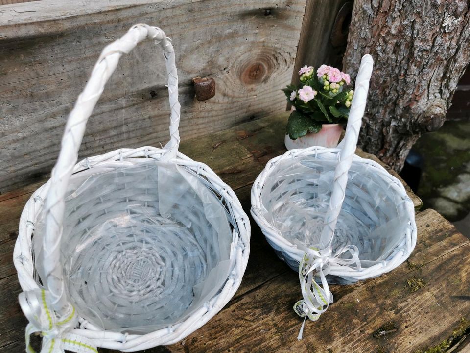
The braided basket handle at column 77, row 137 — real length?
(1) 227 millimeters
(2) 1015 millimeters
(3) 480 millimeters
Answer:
1
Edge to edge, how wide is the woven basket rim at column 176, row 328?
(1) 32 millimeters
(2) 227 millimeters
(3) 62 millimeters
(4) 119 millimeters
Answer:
2
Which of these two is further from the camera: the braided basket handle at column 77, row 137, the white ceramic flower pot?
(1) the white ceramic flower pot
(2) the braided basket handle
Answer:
1
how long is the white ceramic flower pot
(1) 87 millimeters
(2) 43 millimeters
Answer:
1
